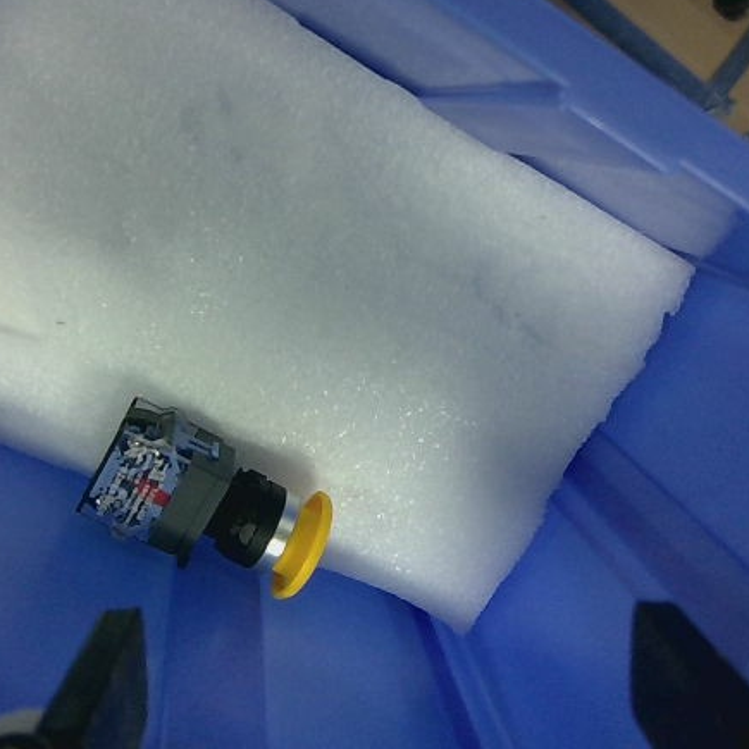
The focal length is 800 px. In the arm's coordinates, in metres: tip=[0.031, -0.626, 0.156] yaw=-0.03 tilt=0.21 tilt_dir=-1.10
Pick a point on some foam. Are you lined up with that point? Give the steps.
Foam: at (152, 193)
Where the gripper would land: (318, 399)
Offset right in the picture ~ -0.053 m
Offset up in the picture ~ 0.073 m
Picture right, in the arm's axes = (cos(yaw), sin(yaw)) = (cos(-0.03), sin(-0.03)) = (1.000, -0.030)
Picture up, in the arm's axes = (-sin(yaw), cos(yaw)) = (0.030, 1.000)
Move = offset right * picture right + offset up * picture up = -0.053 * (1.000, -0.030) + 0.073 * (0.030, 1.000) = (-0.051, 0.075) m
New position = tip + move = (0.031, -0.626) + (-0.051, 0.075) = (-0.020, -0.551) m
Length of the move = sqrt((-0.051)**2 + 0.075**2) = 0.091 m
Lined up (within 0.02 m)? 0.091 >= 0.02, so no
